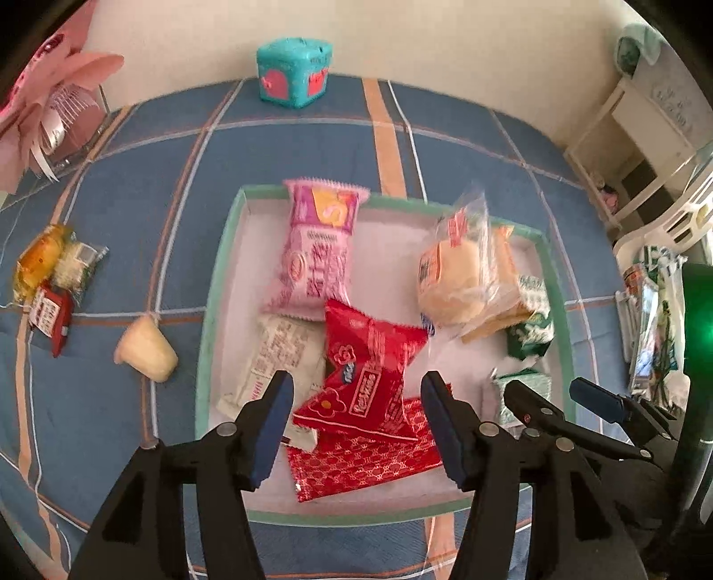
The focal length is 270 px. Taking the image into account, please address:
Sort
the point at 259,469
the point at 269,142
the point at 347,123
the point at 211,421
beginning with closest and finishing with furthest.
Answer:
the point at 259,469
the point at 211,421
the point at 269,142
the point at 347,123

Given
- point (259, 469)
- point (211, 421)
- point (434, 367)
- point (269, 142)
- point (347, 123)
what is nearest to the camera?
point (259, 469)

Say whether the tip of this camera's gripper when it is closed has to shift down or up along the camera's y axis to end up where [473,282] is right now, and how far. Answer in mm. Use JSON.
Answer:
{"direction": "up", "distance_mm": 50}

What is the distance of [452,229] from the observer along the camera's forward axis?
161 millimetres

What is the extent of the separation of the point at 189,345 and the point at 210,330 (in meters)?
0.037

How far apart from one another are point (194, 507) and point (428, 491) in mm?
173

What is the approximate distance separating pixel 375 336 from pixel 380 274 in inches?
3.07

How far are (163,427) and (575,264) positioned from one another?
47.2 centimetres

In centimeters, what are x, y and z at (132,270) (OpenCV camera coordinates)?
(-19.7, -3.2, 18.1)

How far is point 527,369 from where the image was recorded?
196 mm

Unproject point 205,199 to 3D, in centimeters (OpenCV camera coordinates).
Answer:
(-13.9, -10.0, 21.2)

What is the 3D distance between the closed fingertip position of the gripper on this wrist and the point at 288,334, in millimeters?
60

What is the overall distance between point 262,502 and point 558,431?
18.2cm

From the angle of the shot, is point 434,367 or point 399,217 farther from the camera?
point 399,217

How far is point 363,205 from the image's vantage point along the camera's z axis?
213mm

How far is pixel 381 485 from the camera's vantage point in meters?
0.161

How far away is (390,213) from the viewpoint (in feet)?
0.726

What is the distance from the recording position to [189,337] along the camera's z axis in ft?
0.575

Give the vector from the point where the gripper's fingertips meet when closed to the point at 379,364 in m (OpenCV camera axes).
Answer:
(0.013, -0.006, 0.005)

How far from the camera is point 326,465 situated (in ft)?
0.504

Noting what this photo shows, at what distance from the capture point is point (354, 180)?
0.794ft

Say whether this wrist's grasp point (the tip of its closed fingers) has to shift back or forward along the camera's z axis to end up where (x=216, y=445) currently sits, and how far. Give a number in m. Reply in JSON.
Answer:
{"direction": "back", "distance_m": 0.068}

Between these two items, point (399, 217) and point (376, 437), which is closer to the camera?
point (376, 437)

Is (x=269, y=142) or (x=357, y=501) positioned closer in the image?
(x=357, y=501)

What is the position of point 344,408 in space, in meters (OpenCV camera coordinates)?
(-0.006, 0.054, 0.139)

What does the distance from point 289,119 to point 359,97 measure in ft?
0.388

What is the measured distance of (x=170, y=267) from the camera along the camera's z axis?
189 mm
